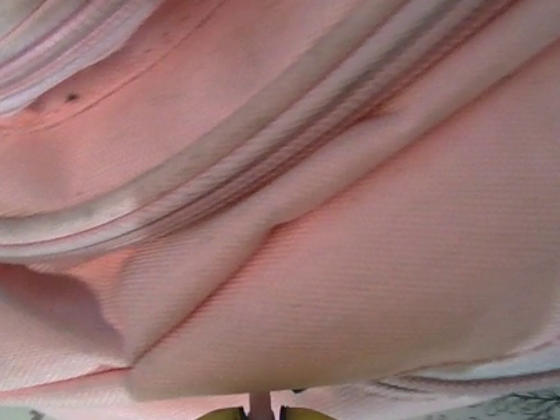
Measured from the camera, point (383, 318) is 8.7 cm away.
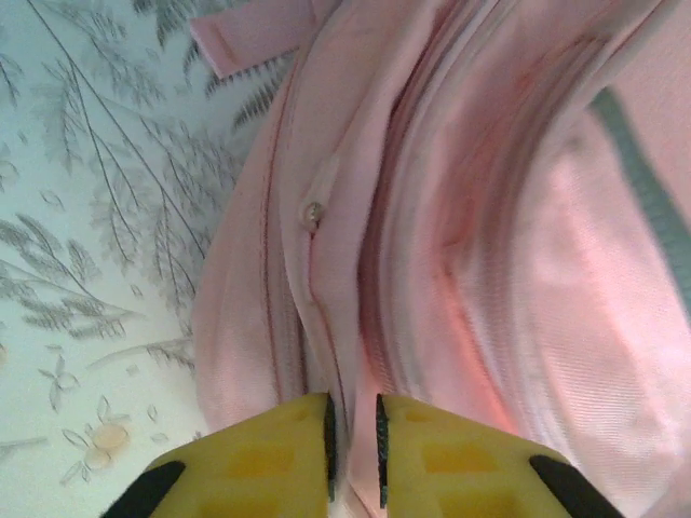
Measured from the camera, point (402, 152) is 10.6 cm away.
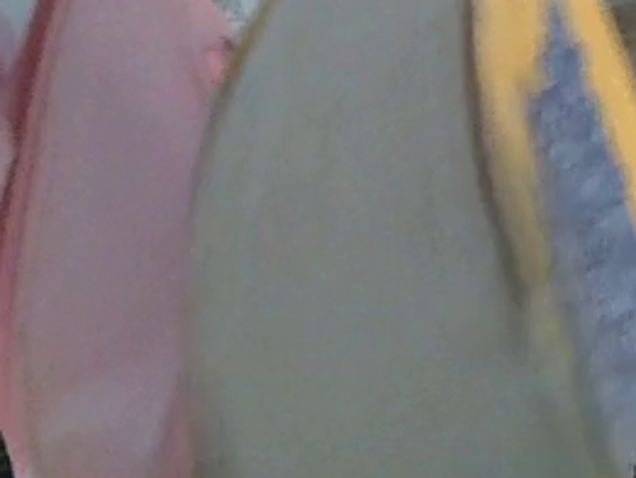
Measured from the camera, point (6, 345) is 22.4 cm away.
